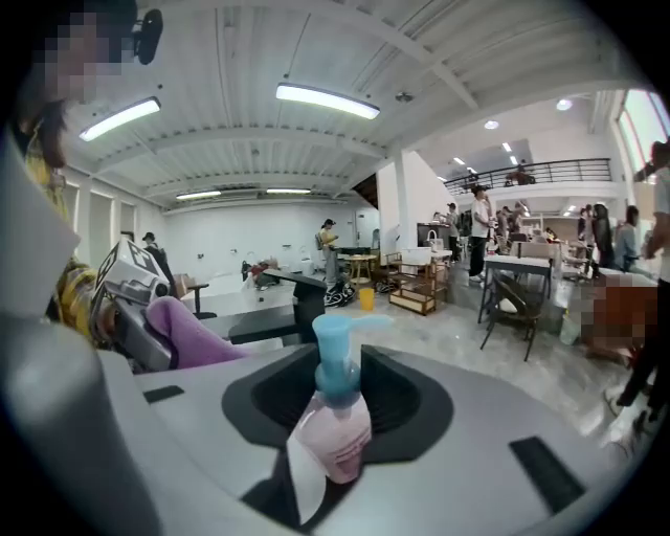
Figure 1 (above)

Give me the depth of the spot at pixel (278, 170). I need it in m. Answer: 3.44 meters
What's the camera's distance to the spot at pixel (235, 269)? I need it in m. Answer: 4.72 meters
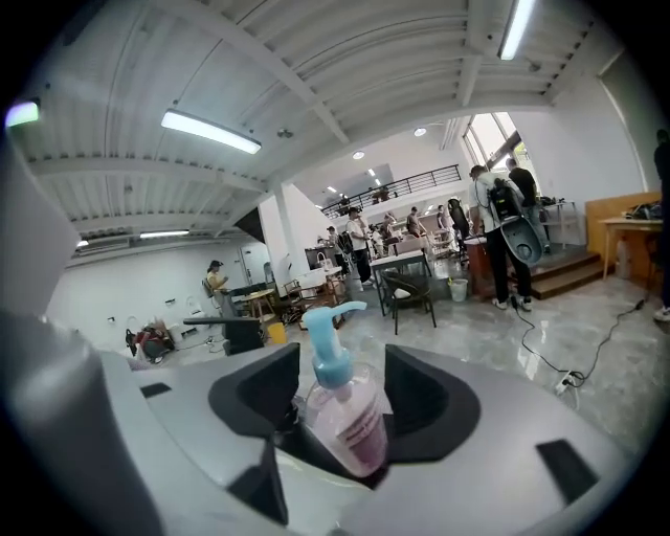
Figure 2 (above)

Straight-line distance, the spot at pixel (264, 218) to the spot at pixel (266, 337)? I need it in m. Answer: 2.68 meters
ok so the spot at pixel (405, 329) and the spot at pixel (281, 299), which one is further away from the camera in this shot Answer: The spot at pixel (281, 299)
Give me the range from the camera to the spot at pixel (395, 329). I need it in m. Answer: 1.63 meters
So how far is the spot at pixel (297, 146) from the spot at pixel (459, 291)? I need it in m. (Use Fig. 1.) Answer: 3.78 meters
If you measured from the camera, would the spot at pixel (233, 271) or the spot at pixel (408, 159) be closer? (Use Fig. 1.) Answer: The spot at pixel (408, 159)
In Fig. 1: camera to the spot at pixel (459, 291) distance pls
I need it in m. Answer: 2.00 meters
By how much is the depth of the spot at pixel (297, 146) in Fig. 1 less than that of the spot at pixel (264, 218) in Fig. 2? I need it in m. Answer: 0.96 meters
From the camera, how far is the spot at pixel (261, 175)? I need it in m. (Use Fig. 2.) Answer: 2.71 meters
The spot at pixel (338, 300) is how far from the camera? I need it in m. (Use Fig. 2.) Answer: 2.42 meters
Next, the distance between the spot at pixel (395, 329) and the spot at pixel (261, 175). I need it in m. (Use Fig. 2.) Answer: 3.54 meters
